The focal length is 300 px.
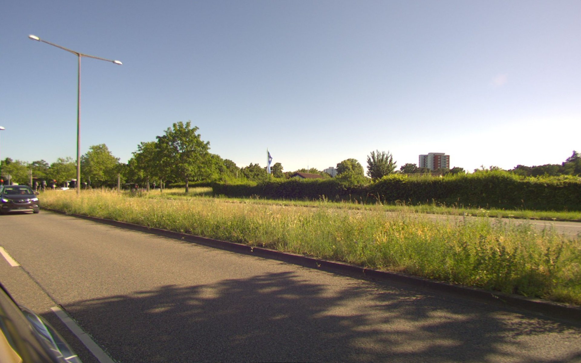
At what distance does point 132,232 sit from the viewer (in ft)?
34.5

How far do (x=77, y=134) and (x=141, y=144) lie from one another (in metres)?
43.7

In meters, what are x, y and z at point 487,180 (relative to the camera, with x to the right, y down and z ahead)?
(15.38, 0.02, 23.05)

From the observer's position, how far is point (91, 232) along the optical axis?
10337 millimetres

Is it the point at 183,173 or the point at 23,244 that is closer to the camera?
the point at 23,244

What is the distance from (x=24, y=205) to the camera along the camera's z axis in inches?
702

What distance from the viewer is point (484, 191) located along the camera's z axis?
2320cm

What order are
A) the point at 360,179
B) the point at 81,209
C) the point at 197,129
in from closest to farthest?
the point at 81,209 → the point at 360,179 → the point at 197,129

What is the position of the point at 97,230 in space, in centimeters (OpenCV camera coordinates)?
(-684, 176, 1095)

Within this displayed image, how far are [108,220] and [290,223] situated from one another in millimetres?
9596

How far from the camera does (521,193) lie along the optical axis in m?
21.7

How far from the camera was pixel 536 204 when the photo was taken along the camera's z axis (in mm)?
21231

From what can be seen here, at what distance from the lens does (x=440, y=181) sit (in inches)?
1000

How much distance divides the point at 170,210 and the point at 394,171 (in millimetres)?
28059

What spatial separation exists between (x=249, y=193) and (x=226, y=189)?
16.2 feet

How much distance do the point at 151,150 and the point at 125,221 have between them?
48550 millimetres

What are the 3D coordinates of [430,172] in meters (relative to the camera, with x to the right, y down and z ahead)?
(13.05, -0.66, 27.33)

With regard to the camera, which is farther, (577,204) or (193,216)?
(577,204)

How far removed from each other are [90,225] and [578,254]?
15.2 meters

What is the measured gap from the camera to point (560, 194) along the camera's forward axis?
20451 millimetres

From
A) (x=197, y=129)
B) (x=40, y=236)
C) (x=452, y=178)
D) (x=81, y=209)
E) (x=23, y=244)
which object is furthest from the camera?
(x=197, y=129)

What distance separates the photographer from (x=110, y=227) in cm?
1195

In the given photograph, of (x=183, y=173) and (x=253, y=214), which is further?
(x=183, y=173)
